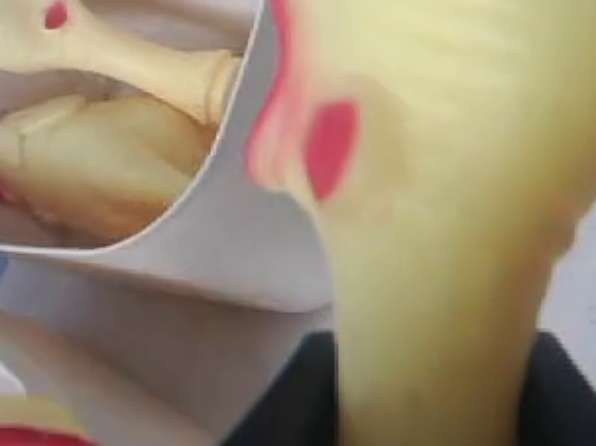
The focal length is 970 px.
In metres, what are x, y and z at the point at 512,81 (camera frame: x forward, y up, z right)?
(0.090, 0.013, 0.020)

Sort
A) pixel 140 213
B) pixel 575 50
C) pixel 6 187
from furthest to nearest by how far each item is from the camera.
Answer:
pixel 6 187
pixel 140 213
pixel 575 50

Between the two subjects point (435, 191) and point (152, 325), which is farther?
point (152, 325)

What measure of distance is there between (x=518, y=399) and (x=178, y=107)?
1.408 ft

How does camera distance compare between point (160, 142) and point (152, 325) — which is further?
point (152, 325)

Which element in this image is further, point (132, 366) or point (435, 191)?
point (132, 366)

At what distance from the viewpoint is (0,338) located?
0.431m

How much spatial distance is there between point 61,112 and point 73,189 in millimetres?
41

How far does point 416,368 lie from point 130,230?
424 mm

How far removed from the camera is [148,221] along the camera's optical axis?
19.47 inches

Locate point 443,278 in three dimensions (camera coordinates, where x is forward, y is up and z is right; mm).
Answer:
(95, -5, 14)

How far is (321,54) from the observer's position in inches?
3.97

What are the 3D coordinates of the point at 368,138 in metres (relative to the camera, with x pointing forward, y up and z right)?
(0.095, 0.008, 0.007)

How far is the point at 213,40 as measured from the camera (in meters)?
0.554

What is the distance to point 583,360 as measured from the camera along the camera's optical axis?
0.406m

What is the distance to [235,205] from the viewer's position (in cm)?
38.7

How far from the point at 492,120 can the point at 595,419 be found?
3.0 cm

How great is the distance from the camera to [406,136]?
94 mm

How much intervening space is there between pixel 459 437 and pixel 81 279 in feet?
1.721

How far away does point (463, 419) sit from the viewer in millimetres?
94

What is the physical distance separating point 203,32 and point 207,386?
0.639 ft

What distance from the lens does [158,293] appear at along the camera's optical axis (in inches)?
21.89

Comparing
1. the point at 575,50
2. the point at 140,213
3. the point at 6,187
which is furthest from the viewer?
the point at 6,187
